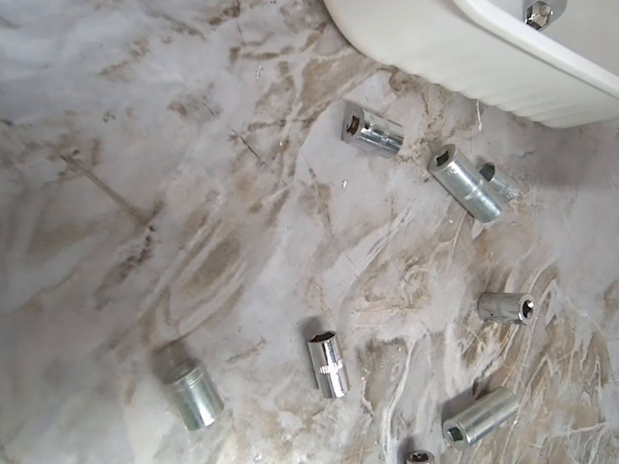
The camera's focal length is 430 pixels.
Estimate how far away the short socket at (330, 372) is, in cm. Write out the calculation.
Actual size ≈ 2.8 cm
Edge pixels: (319, 334), (338, 398)
Size in the image = √((338 - 319)² + (398 - 334)²) = 67 px
Depth = focal length · actual size / size in the image = 430 · 2.8 / 67 = 18.0 cm
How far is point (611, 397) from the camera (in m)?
0.341
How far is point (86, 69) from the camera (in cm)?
14.2
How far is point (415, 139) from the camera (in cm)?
22.2
